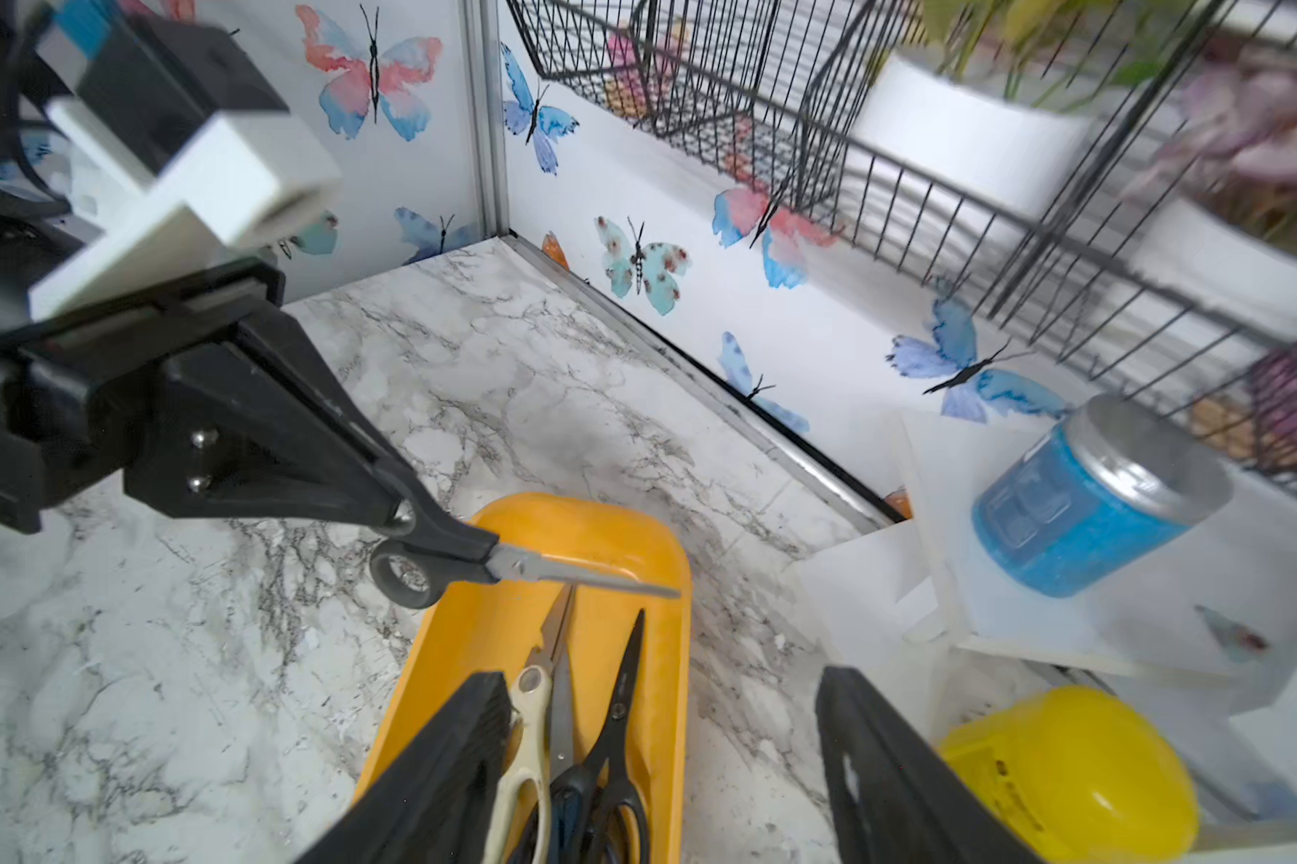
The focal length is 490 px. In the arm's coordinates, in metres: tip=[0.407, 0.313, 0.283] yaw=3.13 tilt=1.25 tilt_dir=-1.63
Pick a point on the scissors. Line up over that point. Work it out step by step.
Scissors: at (585, 811)
Where the gripper would land: (573, 861)
Offset right in the image: about 0.003 m
Offset up in the image: about 0.019 m
Image right, in the arm's axes = (cos(yaw), sin(yaw)) = (cos(3.13), sin(3.13)) = (-1.000, 0.012)
Image up, in the arm's axes = (-sin(yaw), cos(yaw)) = (-0.012, -1.000)
Move = offset right * image right + offset up * image up = 0.003 * (-1.000, 0.012) + 0.019 * (-0.012, -1.000) = (-0.003, -0.019) m
New position = tip + move = (0.407, 0.313) + (-0.003, -0.019) = (0.404, 0.294) m
Distance to move = sqrt((-0.003)^2 + (-0.019)^2) = 0.019 m
Lined up to begin with (within 0.02 m)? 0.019 < 0.02, so yes
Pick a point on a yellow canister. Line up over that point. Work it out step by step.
Yellow canister: at (1065, 762)
Where the gripper would land: (573, 861)
Offset right in the image: about 0.229 m
Offset up in the image: about 0.031 m
Image right, in the arm's axes = (cos(yaw), sin(yaw)) = (cos(3.13), sin(3.13)) = (-1.000, 0.012)
Image up, in the arm's axes = (-sin(yaw), cos(yaw)) = (-0.012, -1.000)
Move = offset right * image right + offset up * image up = 0.229 * (-1.000, 0.012) + 0.031 * (-0.012, -1.000) = (-0.229, -0.028) m
New position = tip + move = (0.407, 0.313) + (-0.229, -0.028) = (0.178, 0.285) m
Distance to move = sqrt((-0.229)^2 + (-0.028)^2) = 0.231 m
Lined up to begin with (within 0.02 m)? 0.231 >= 0.02, so no
